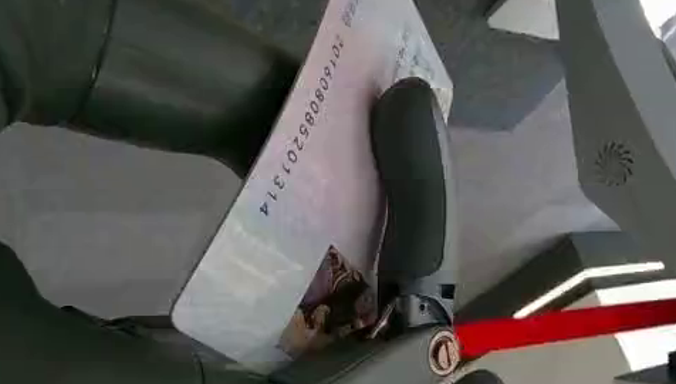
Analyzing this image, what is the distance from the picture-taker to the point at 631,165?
1.21 m

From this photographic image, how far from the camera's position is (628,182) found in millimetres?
1217

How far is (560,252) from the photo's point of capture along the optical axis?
328.0 centimetres

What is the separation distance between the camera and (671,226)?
3.681ft

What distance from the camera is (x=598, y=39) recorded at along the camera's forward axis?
130.4cm

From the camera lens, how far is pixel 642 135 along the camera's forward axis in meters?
1.19

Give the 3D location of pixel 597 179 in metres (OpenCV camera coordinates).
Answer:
(0.563, -0.027, 1.291)

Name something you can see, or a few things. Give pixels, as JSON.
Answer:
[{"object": "card", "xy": [313, 191]}]

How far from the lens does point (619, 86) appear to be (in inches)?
49.12

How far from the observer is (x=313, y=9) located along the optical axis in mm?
1390
